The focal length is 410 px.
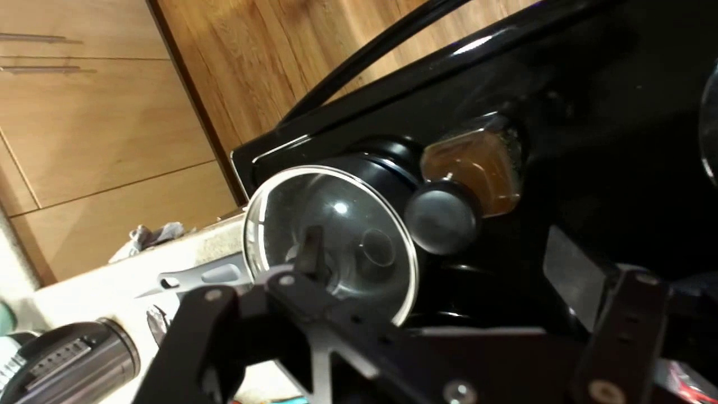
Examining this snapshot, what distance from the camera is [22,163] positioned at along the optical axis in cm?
105.2

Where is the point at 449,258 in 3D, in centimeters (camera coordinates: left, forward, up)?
(-10.2, 47.9, -6.5)

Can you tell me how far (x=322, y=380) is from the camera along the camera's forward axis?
99 millimetres

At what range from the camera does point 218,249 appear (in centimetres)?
67.3

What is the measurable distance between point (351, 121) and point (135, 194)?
1078 millimetres

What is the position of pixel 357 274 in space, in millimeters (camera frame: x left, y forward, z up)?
(5, 453, -79)

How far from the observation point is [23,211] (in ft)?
3.354

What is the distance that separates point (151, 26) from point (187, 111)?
1.115ft

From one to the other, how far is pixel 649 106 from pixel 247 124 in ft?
4.878

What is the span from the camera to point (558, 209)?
0.413 metres

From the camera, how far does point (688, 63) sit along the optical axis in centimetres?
33.9

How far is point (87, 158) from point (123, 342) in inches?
27.19

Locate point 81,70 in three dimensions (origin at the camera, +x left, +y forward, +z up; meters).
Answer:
(0.859, 1.260, 0.405)

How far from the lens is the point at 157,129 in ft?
4.670

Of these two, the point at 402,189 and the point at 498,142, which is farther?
the point at 402,189

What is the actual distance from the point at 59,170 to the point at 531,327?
4.041ft

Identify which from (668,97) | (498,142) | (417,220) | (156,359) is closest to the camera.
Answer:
(156,359)

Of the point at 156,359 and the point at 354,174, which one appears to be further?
the point at 354,174

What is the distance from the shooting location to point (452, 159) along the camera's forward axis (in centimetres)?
27.9

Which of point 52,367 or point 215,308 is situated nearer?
point 215,308

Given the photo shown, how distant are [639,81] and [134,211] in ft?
4.318

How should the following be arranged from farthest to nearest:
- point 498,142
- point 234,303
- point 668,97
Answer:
1. point 668,97
2. point 498,142
3. point 234,303

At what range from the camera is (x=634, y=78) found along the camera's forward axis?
1.168 ft
